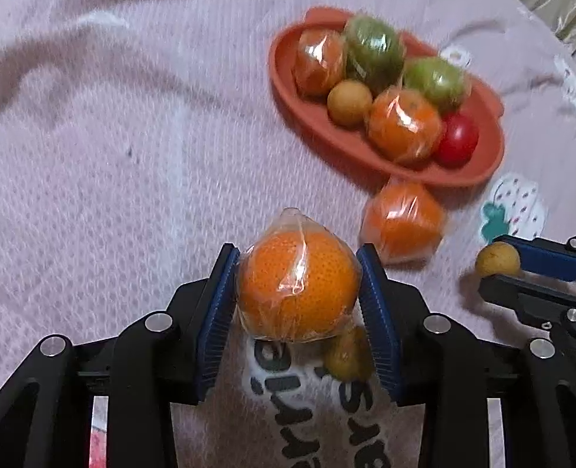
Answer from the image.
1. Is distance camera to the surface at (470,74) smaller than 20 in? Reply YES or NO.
YES
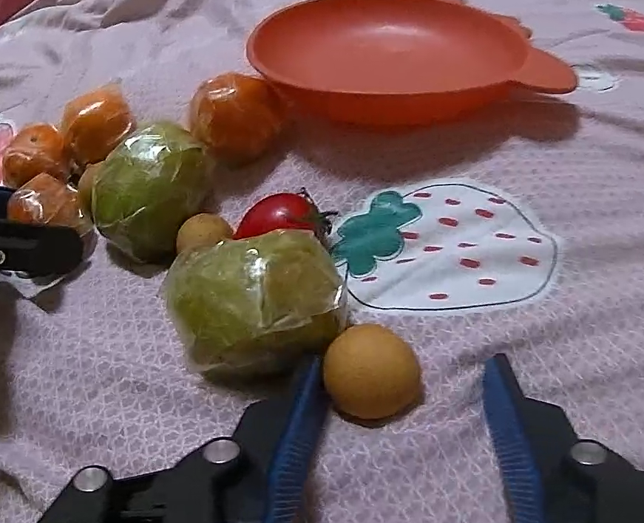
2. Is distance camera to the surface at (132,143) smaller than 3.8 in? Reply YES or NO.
NO
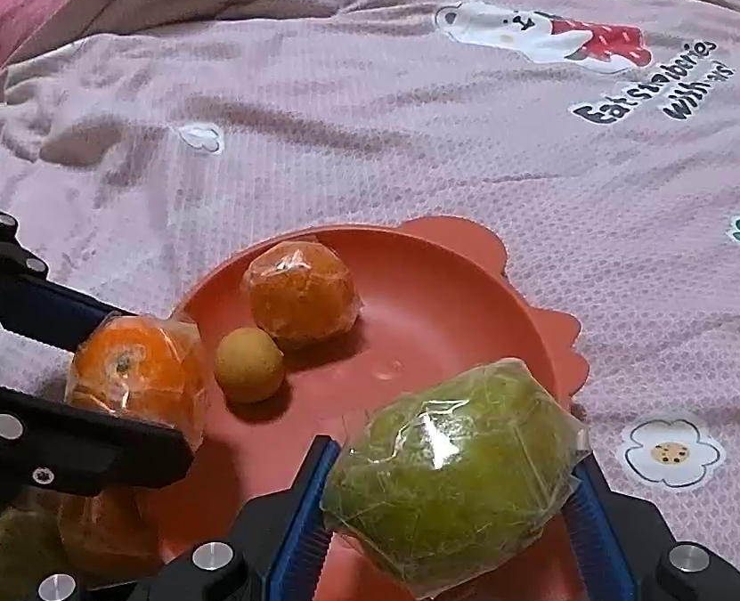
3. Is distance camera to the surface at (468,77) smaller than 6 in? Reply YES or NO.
NO
